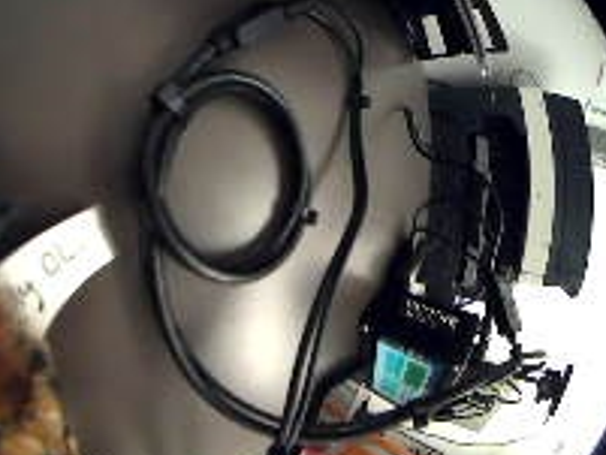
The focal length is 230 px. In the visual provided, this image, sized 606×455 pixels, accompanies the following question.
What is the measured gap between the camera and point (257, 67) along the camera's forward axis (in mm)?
102

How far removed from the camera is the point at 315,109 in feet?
0.443

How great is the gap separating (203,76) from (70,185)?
6.5 cm

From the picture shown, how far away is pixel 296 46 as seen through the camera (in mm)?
119

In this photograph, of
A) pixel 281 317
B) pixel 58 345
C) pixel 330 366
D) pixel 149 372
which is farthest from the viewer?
pixel 330 366

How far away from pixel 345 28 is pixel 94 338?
259 mm

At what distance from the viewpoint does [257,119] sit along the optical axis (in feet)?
0.350

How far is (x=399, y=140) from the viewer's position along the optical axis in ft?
0.732

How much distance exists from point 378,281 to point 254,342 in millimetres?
148

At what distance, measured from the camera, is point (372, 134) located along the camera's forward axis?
0.187 m

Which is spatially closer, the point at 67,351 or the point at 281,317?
the point at 67,351

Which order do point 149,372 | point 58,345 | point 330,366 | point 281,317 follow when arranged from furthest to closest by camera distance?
point 330,366, point 281,317, point 149,372, point 58,345

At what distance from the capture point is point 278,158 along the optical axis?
0.390ft

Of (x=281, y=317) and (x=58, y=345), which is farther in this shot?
(x=281, y=317)

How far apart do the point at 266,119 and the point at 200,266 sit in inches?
3.20

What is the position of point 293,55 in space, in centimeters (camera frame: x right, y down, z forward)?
(0.0, -10.4, 11.8)

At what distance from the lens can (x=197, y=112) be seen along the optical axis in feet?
0.277

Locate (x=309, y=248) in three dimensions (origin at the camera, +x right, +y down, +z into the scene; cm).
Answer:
(0.4, 1.3, 14.6)

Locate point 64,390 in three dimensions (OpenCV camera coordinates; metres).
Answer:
(-0.100, 0.079, 0.050)

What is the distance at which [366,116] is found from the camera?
17.8cm

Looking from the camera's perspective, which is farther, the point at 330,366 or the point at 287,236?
the point at 330,366

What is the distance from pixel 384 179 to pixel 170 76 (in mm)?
190

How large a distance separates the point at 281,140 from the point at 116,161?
0.274ft
